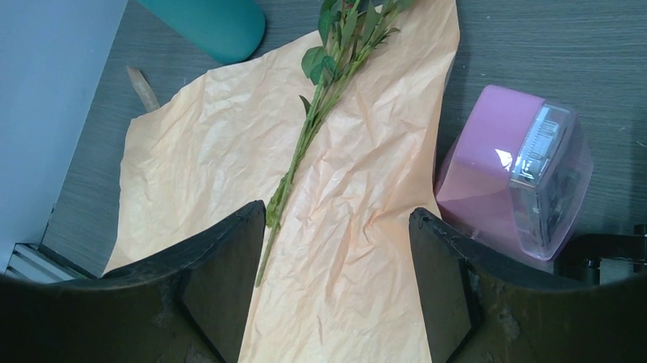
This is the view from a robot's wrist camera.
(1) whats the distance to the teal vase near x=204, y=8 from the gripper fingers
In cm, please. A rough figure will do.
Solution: 37
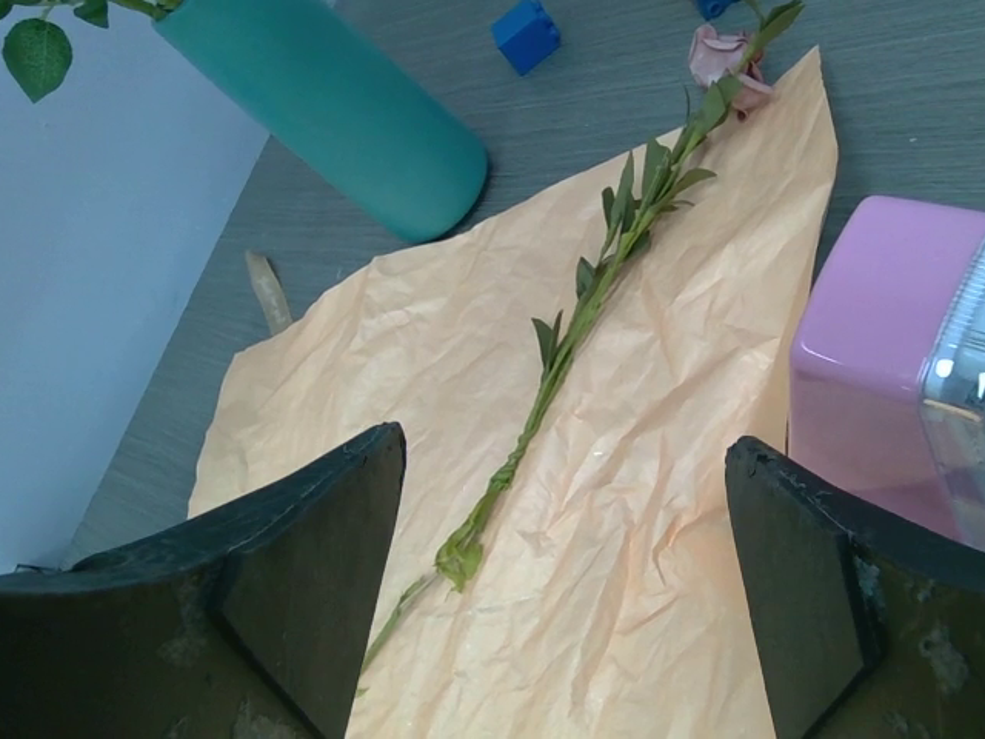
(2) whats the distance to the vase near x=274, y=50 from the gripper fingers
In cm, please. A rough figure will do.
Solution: 35
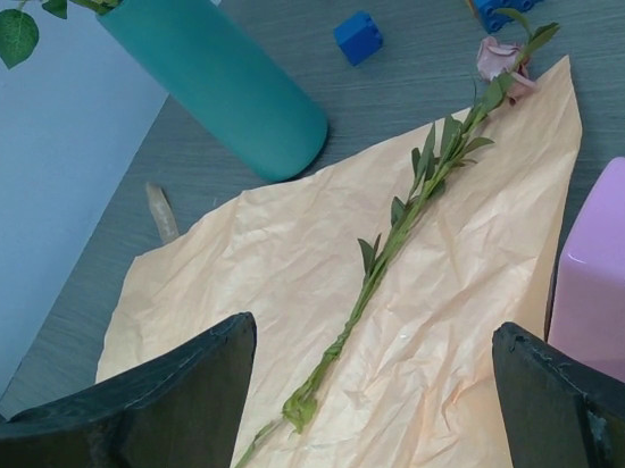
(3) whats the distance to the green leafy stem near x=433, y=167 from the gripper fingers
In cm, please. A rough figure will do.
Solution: 28
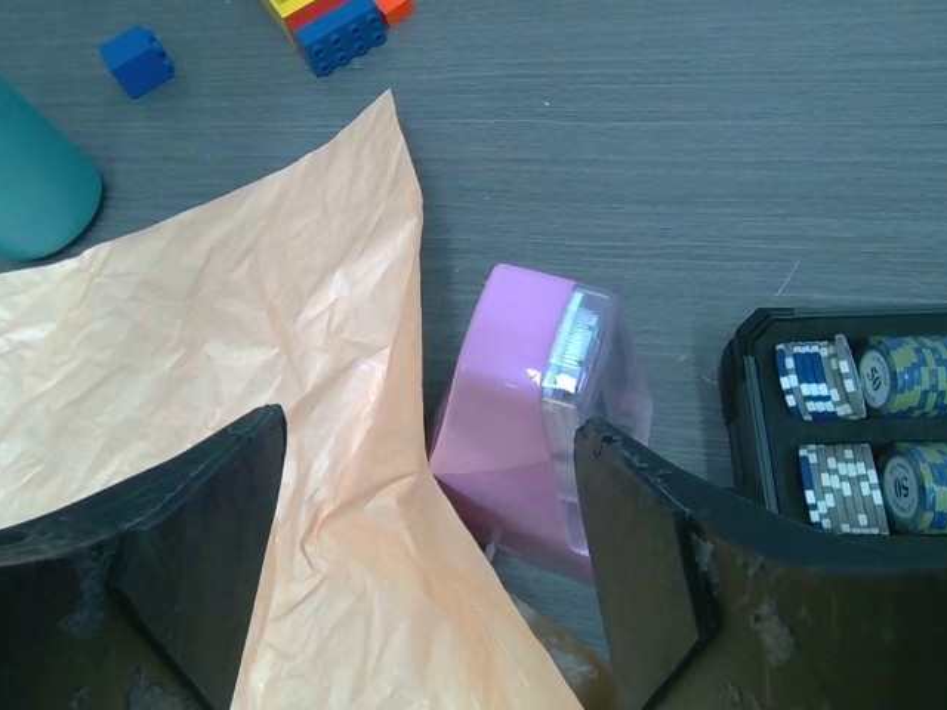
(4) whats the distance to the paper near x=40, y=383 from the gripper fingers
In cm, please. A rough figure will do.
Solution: 38
